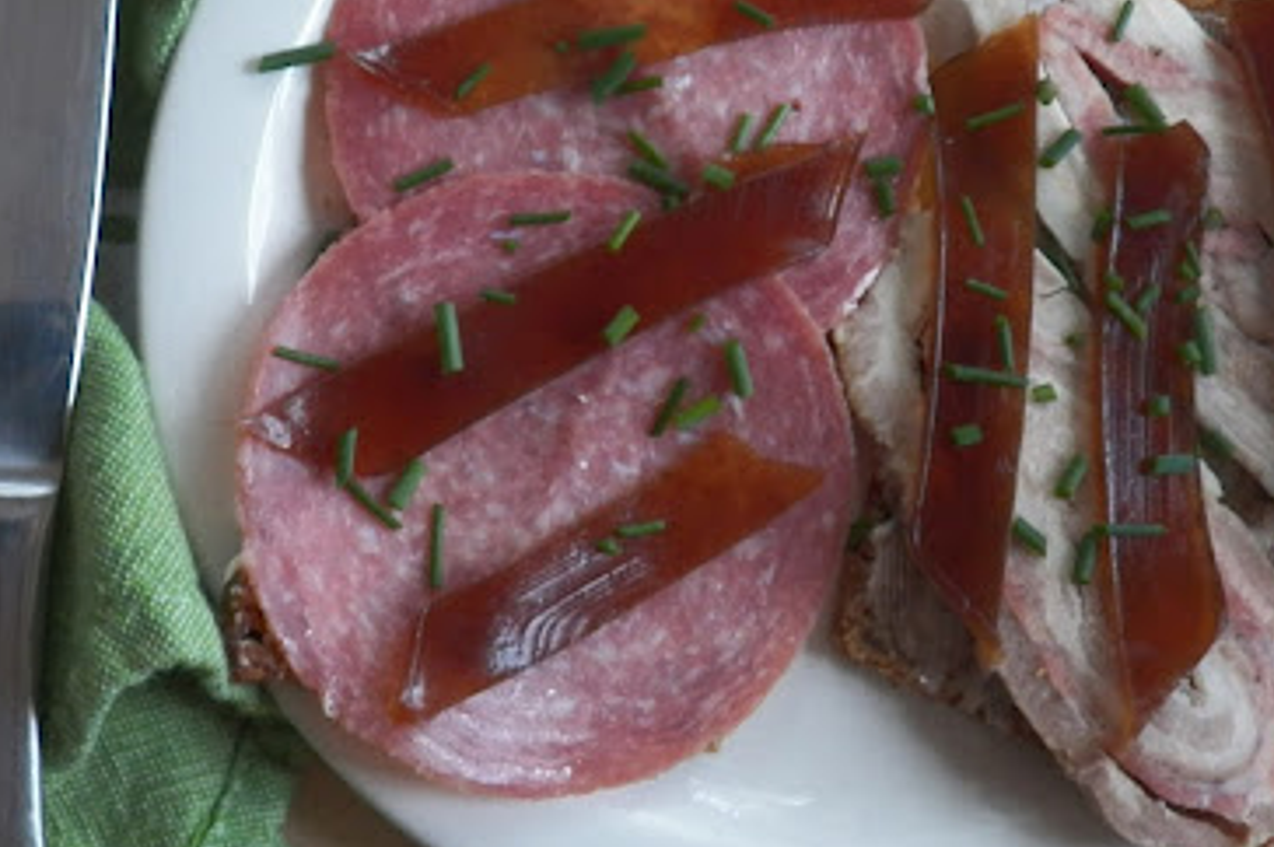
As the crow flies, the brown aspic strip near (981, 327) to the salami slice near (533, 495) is 6.9cm.
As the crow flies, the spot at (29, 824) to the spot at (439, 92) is 11.7cm.
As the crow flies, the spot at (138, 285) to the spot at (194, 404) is 1.9cm.
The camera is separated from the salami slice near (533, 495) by 40.3cm.
